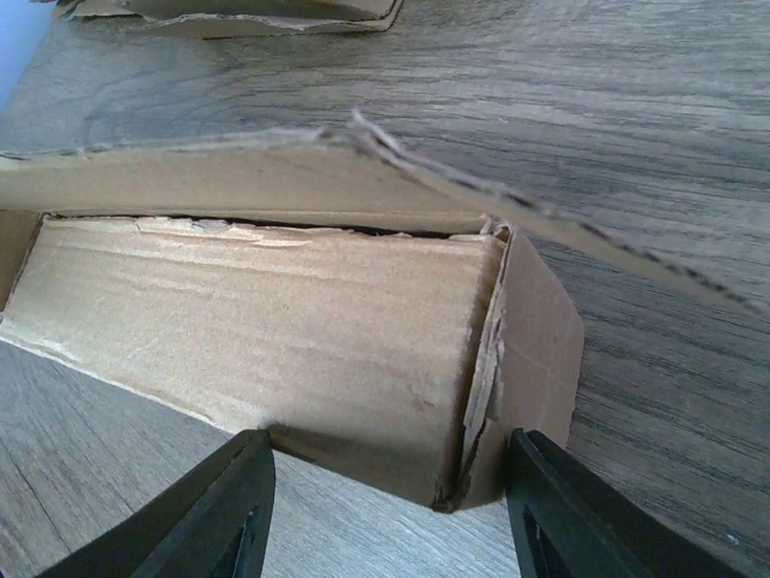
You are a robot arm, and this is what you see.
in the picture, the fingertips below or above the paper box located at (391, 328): Below.
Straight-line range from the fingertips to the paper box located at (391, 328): 0.027 m.
